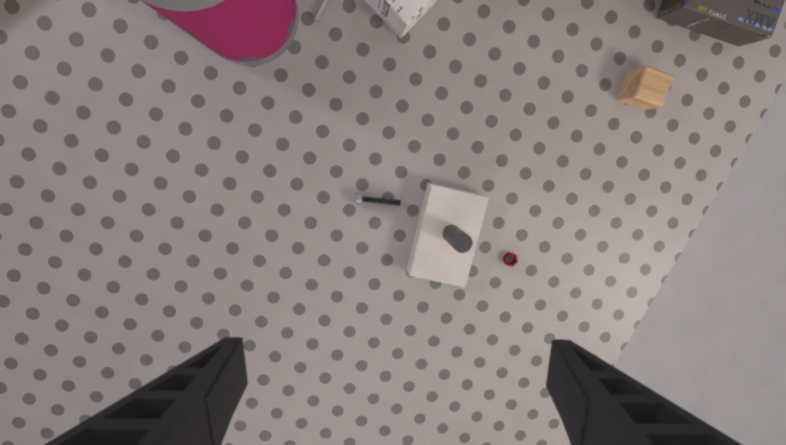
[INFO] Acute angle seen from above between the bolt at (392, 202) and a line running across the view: 6°
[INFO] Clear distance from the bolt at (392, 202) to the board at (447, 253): 1.6cm
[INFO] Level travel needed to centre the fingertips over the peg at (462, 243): 6.2cm
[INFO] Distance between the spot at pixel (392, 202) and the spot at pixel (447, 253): 5.5cm
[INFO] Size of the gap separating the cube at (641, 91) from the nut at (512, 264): 13.8cm
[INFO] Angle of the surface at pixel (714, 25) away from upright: 0°
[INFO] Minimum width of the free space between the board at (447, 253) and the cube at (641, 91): 12.3cm
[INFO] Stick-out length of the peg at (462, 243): 3.4cm
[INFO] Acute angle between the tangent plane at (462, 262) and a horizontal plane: 0°
